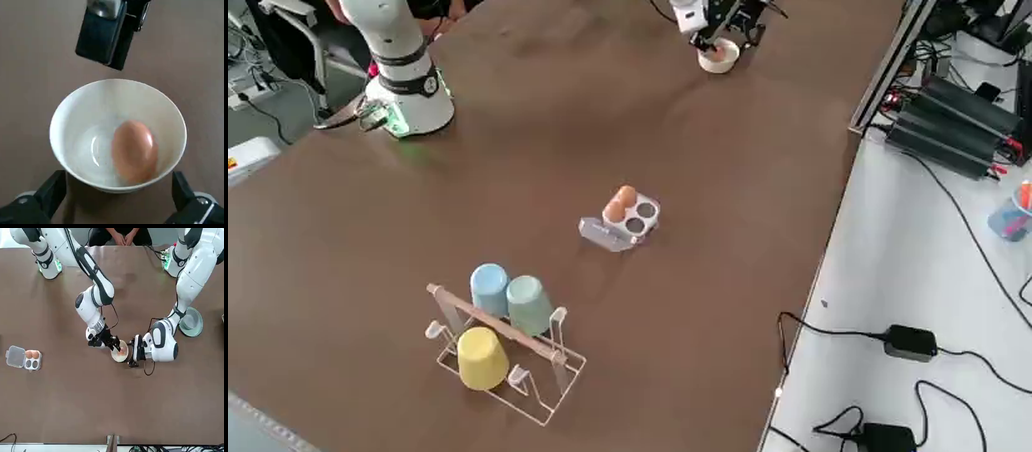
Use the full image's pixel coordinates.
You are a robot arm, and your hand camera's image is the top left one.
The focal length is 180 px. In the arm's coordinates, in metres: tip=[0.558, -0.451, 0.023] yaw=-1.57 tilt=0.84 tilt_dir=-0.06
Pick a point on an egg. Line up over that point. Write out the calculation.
Egg: pixel (134, 151)
Going straight down, the gripper lands at: (120, 176)
Error right in the picture ≈ 0.012 m
Error up in the picture ≈ 0.018 m
Picture right, in the arm's axes = (cos(yaw), sin(yaw)) = (cos(-1.57), sin(-1.57)) = (0.001, -1.000)
Picture up, in the arm's axes = (-sin(yaw), cos(yaw)) = (1.000, 0.001)
Move = error right × picture right + error up × picture up = 0.012 × (0.001, -1.000) + 0.018 × (1.000, 0.001) = (0.018, -0.012) m
New position = tip + move = (0.558, -0.451) + (0.018, -0.012) = (0.576, -0.463) m
Length of the move = √(0.018² + (-0.012)²) = 0.022 m
Already lined up (within 0.02 m)? 0.022 ≥ 0.02, so no
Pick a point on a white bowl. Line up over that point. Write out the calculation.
White bowl: pixel (79, 135)
Going straight down, the gripper lands at: (120, 176)
Error right in the picture ≈ -0.041 m
Error up in the picture ≈ 0.035 m
Picture right, in the arm's axes = (cos(yaw), sin(yaw)) = (cos(-1.57), sin(-1.57)) = (0.001, -1.000)
Picture up, in the arm's axes = (-sin(yaw), cos(yaw)) = (1.000, 0.001)
Move = error right × picture right + error up × picture up = -0.041 × (0.001, -1.000) + 0.035 × (1.000, 0.001) = (0.035, 0.041) m
New position = tip + move = (0.558, -0.451) + (0.035, 0.041) = (0.593, -0.410) m
Length of the move = √(0.035² + 0.041²) = 0.054 m
Already lined up (within 0.02 m)? 0.054 ≥ 0.02, so no
